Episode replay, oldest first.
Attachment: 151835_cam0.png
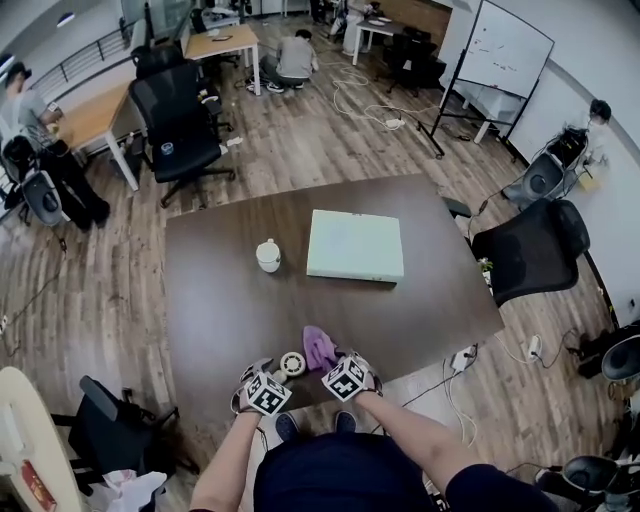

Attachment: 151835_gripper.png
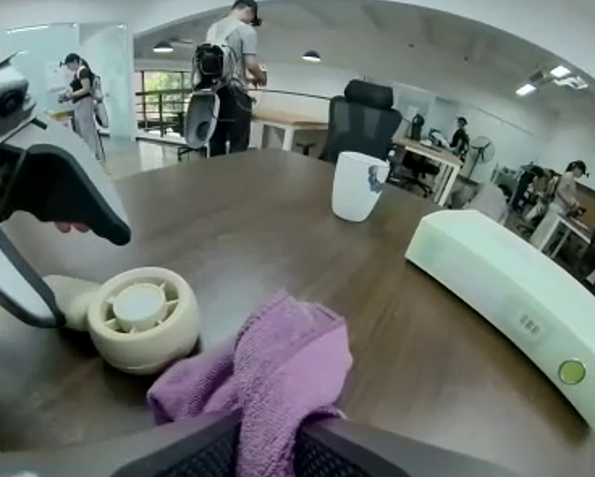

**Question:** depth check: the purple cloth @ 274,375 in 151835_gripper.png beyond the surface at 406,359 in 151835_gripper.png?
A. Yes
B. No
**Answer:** B

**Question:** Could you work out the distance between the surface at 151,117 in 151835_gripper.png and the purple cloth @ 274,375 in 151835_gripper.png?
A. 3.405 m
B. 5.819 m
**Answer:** B

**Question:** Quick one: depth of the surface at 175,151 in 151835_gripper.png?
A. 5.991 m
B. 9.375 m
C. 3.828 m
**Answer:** C

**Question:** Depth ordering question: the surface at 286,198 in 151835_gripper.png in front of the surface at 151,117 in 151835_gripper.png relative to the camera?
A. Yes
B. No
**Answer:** A

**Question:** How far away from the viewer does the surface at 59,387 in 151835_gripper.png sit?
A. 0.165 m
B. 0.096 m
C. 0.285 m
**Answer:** B

